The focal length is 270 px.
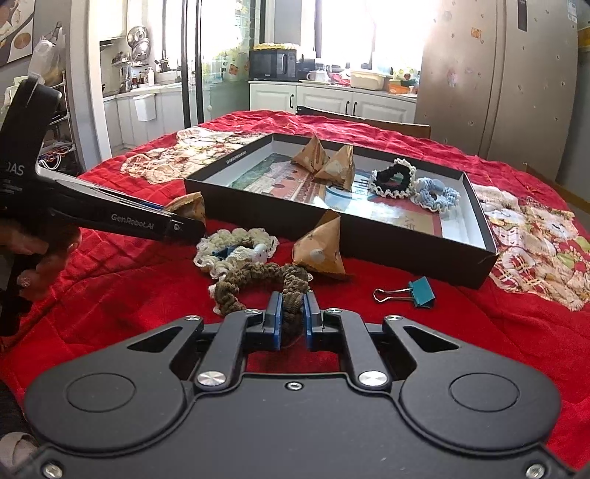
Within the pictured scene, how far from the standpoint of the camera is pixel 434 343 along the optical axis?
0.232 feet

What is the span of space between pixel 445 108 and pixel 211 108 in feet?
5.639

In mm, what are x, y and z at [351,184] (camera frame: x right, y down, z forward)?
(73, -59, 336)

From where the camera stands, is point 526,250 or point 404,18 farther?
point 404,18

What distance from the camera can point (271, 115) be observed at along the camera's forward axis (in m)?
0.725

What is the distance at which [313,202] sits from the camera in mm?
313

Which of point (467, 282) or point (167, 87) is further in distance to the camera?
point (167, 87)

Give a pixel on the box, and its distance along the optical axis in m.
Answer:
(369,236), 0.225 m

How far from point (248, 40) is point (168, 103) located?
0.995 m

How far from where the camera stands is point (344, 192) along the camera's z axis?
1.112 feet

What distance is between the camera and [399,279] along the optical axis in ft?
0.716

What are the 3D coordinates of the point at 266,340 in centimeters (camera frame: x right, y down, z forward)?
(-0.9, 3.7, 8.9)

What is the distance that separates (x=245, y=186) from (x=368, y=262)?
183mm

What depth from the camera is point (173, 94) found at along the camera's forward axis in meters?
2.235

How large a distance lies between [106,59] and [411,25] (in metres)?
3.838

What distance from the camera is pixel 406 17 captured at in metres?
1.541

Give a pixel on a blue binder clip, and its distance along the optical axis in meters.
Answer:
[409,293], 0.205 meters

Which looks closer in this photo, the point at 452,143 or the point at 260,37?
the point at 452,143

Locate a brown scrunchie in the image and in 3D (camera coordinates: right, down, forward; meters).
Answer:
(258,276), at (-0.021, 0.027, 0.165)

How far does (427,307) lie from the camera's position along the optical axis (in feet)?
0.627
